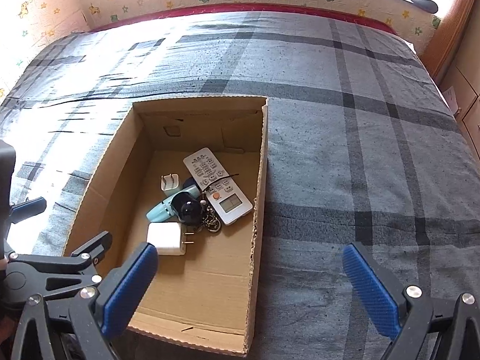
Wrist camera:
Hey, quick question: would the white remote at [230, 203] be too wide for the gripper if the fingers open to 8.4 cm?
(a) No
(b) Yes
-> (a)
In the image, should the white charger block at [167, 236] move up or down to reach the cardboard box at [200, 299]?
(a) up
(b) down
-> (b)
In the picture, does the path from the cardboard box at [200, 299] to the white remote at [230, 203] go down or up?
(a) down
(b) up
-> (b)
